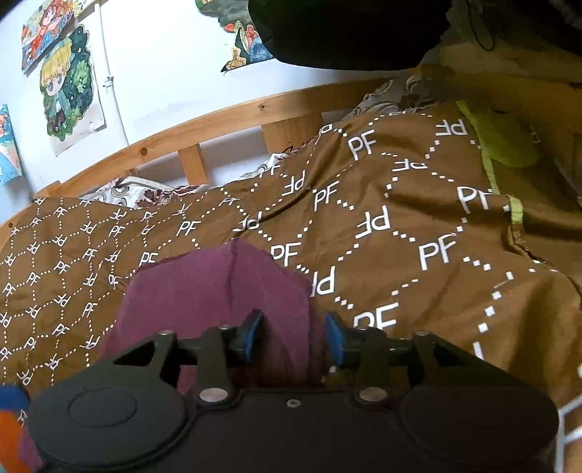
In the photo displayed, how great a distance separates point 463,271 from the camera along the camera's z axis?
150 millimetres

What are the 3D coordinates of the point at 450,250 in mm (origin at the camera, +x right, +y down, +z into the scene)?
(111, -1, 171)

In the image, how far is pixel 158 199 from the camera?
1.672ft

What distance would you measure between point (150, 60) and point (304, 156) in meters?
0.495

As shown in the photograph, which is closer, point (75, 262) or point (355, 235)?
point (355, 235)

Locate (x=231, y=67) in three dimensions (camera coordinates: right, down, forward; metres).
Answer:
(-0.135, -0.392, 0.472)

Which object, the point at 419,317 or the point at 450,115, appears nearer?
the point at 419,317

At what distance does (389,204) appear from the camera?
22.9 cm

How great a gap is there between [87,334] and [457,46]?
726 millimetres

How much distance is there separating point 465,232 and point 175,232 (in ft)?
1.106

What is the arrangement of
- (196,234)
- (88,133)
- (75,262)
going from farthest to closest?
(88,133) > (75,262) > (196,234)

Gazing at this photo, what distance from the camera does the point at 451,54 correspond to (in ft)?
1.115

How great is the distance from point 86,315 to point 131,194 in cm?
30.8

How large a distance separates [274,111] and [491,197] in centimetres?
42.3

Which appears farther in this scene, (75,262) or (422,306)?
(75,262)

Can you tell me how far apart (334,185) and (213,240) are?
0.154 meters

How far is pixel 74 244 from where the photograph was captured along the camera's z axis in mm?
409

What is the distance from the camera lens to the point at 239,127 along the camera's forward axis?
19.08 inches

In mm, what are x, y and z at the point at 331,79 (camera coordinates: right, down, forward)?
(76, -354, 479)

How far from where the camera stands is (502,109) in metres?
0.241

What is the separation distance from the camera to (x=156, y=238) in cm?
35.2

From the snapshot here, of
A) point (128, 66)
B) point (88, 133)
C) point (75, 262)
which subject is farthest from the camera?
point (88, 133)

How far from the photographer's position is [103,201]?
19.30 inches
